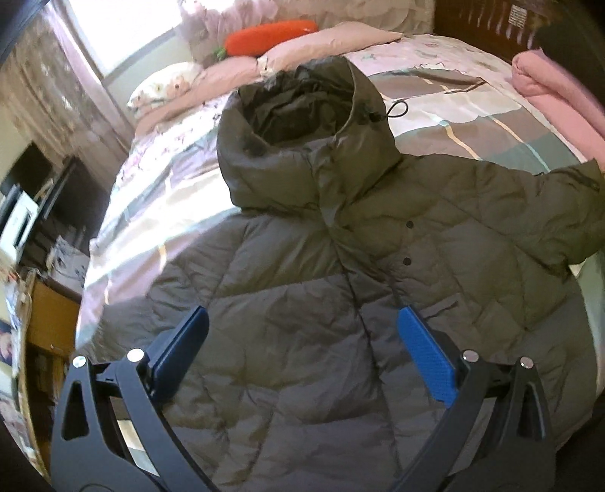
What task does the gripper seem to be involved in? It seems to be handling or folding a jacket laid out on a bed.
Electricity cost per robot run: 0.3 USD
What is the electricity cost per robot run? The electricity cost per robot run is 0.3 USD.
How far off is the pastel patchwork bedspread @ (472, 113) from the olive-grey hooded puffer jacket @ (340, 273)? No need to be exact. That's roughly 21 inches.
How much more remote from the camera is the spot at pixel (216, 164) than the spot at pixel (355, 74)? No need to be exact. 7 inches farther.
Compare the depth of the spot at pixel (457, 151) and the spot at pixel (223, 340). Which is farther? The spot at pixel (457, 151) is deeper.
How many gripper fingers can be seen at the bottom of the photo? Two fingers
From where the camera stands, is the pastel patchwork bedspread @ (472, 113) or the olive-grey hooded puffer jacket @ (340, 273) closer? The closer one is the olive-grey hooded puffer jacket.
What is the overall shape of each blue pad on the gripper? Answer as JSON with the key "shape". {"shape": "elongated rectangle with rounded ends"}
